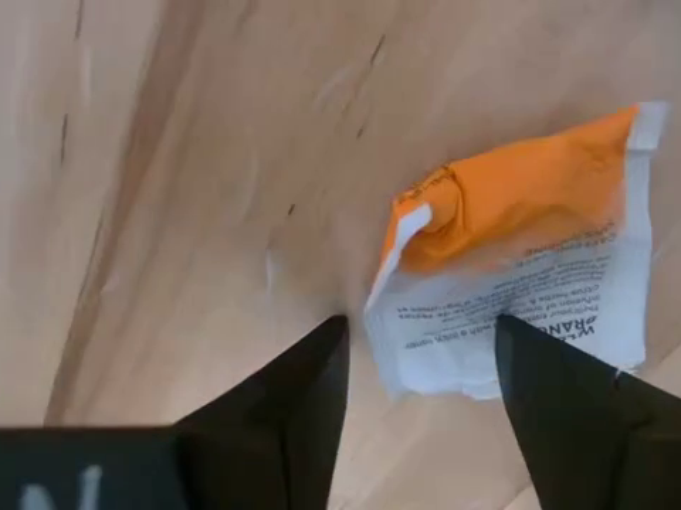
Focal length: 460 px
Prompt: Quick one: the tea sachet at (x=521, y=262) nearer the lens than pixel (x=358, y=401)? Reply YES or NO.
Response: YES

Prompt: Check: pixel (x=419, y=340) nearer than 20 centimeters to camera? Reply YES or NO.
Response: YES

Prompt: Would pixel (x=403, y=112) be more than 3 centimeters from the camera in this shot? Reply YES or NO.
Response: YES

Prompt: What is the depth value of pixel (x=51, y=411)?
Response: approximately 11.2 centimeters

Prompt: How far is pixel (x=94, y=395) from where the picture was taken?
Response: approximately 10.9 centimeters

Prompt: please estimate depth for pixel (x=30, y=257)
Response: approximately 9.1 centimeters

